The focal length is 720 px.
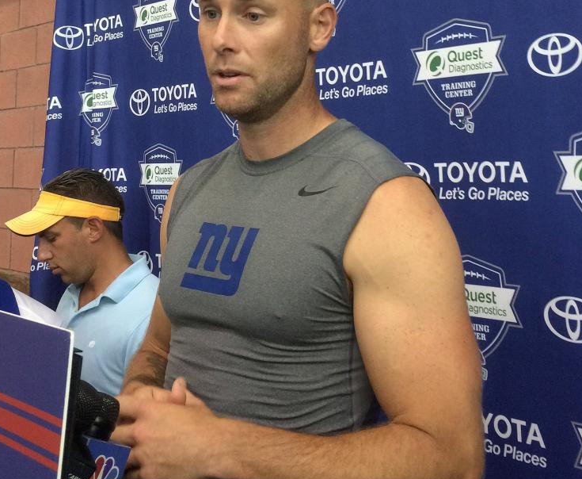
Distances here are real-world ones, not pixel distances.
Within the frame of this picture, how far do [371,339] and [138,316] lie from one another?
1.18 metres

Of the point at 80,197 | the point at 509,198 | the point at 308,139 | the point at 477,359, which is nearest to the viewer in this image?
the point at 477,359

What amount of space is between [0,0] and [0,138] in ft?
1.93

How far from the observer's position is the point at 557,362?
1414 millimetres

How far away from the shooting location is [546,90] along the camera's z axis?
4.63 feet

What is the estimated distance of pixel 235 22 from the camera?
104 cm

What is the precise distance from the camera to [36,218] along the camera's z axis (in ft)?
6.90

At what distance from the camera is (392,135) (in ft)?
5.35

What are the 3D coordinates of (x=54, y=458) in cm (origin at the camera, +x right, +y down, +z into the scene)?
(-19, 18, 58)

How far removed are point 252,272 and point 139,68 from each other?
1482 mm

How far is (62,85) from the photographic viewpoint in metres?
2.40

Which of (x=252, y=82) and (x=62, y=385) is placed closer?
(x=62, y=385)

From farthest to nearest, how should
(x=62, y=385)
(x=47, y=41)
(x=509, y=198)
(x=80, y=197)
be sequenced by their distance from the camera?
(x=47, y=41), (x=80, y=197), (x=509, y=198), (x=62, y=385)

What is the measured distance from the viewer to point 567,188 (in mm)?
1391

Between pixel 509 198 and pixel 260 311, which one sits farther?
pixel 509 198

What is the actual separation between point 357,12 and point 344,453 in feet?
3.80

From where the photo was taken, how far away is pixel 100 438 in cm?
76

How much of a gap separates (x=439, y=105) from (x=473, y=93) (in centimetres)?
8

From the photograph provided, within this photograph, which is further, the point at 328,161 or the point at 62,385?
the point at 328,161

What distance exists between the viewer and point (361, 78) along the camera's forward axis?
1687 millimetres

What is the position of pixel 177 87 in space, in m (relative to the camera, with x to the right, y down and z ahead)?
(-0.34, -0.45, 2.14)

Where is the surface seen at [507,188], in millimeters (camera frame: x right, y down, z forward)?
(438, -103, 1465)

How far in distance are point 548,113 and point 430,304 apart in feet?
2.37
